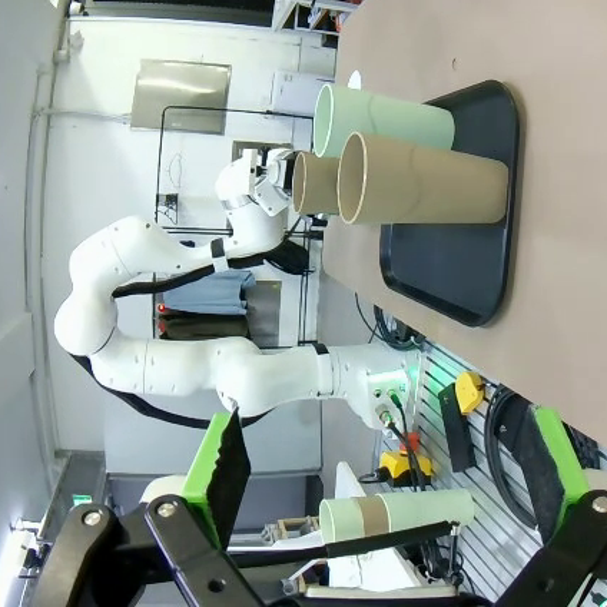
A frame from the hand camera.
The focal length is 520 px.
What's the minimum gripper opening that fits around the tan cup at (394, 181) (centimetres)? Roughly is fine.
7 cm

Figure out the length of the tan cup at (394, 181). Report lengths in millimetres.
167 mm

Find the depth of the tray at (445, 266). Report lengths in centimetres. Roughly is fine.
63 cm

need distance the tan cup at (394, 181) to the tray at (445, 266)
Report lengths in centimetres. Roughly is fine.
21 cm

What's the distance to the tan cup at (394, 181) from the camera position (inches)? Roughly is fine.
17 in

